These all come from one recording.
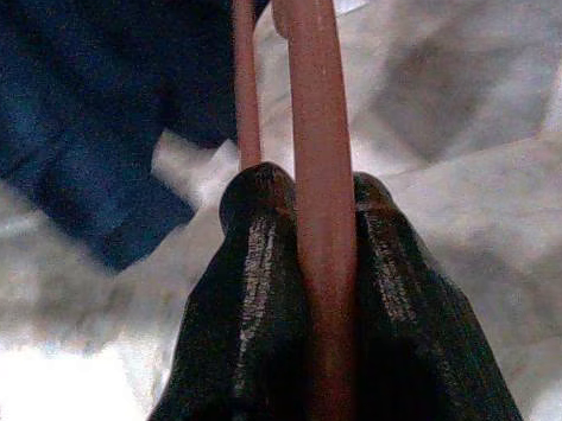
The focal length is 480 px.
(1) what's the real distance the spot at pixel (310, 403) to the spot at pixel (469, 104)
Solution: 34.0 inches
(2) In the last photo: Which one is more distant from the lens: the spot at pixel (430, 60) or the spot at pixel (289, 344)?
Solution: the spot at pixel (430, 60)
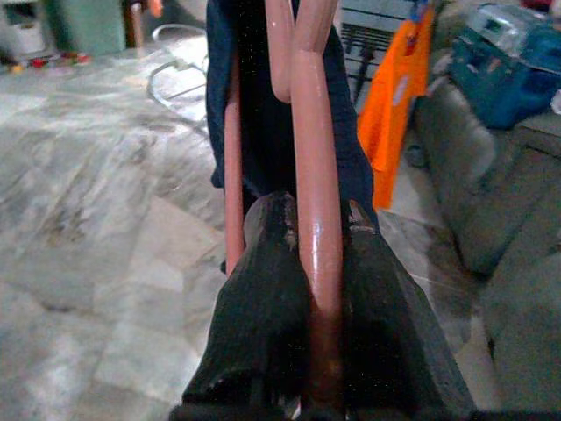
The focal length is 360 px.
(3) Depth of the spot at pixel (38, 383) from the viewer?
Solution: 29.5 inches
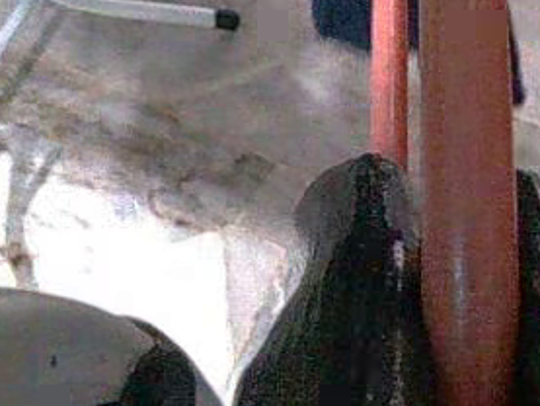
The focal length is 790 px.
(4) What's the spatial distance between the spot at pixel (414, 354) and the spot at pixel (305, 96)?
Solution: 35.2 inches
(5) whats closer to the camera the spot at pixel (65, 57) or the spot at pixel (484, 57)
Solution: the spot at pixel (484, 57)
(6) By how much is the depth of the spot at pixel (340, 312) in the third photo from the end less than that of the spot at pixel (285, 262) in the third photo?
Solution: 32.0 inches
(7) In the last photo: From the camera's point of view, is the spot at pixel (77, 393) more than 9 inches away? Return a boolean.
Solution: true
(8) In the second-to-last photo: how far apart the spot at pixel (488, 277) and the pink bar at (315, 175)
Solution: 45.9 inches
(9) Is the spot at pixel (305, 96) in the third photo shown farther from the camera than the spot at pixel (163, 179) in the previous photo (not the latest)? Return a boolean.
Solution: false
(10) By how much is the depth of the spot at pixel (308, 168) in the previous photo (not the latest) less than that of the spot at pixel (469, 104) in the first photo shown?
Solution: 30.1 inches
